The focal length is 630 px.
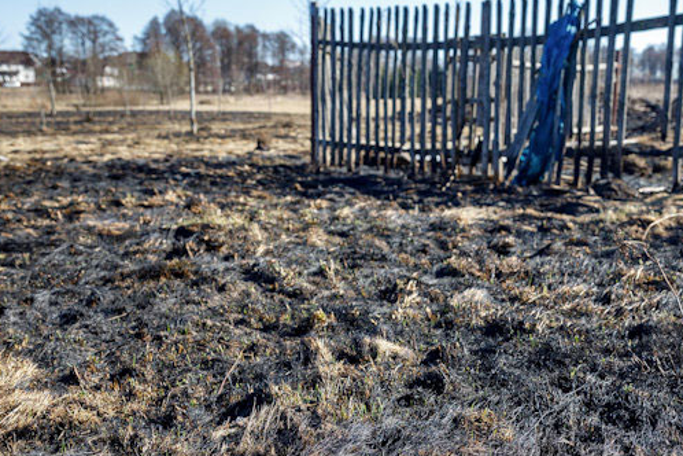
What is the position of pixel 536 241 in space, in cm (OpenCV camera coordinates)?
(167, 11, 523)

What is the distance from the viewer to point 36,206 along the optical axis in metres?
7.45

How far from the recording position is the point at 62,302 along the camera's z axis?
4308mm

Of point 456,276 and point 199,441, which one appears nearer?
point 199,441

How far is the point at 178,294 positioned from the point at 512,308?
2.20 m

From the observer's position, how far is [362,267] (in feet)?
15.8

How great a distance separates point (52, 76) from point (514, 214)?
2427cm

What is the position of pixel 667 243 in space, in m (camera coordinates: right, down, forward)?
(2.67, 0.12, 4.89)

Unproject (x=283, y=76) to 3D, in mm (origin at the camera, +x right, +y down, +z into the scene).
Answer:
(-5175, -14080, 62458)

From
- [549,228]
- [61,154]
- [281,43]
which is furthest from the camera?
[281,43]

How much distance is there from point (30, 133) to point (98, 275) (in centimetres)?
1572

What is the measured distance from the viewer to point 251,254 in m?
5.23

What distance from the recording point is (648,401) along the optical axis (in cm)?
263

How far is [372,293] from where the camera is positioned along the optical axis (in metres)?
4.22

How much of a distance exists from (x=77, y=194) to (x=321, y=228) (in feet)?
12.1

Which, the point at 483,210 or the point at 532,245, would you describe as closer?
the point at 532,245

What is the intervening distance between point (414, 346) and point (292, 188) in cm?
520

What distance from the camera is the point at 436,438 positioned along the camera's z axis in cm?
248

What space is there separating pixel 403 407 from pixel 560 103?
6.11 meters

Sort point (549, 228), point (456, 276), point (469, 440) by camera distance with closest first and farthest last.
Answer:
point (469, 440)
point (456, 276)
point (549, 228)

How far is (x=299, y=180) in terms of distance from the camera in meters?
9.07

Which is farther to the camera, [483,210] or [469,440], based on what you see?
[483,210]

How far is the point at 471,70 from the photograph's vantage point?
964cm
